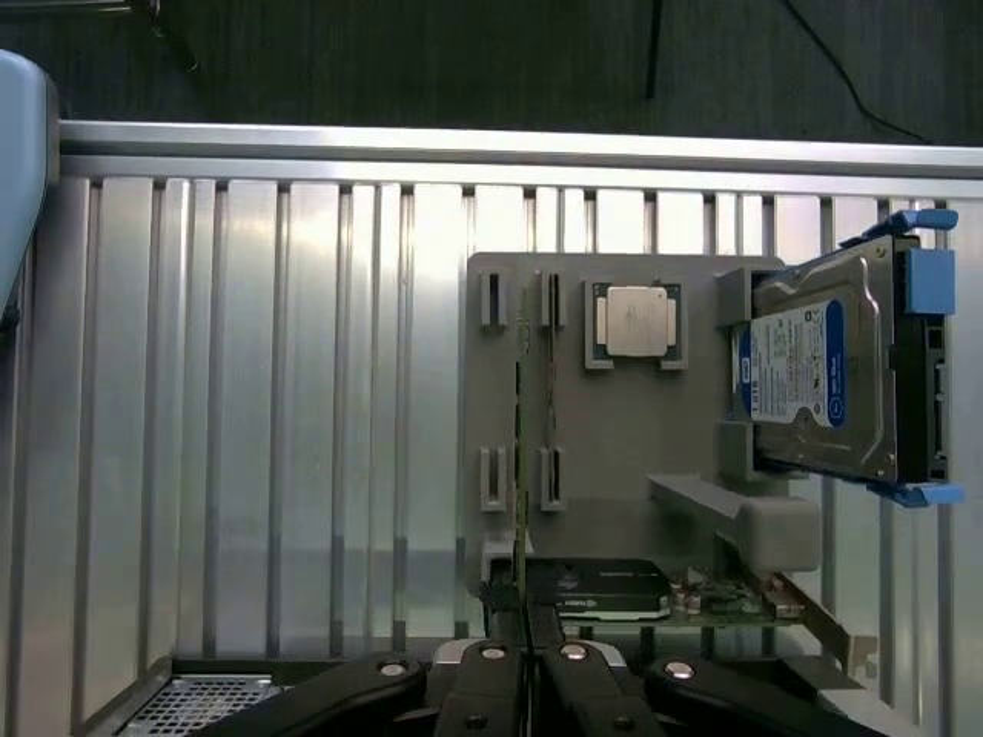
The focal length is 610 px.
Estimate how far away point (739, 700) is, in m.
0.09
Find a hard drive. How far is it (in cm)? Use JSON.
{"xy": [837, 361], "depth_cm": 27.4}
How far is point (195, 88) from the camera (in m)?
1.22
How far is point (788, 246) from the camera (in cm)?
40.0
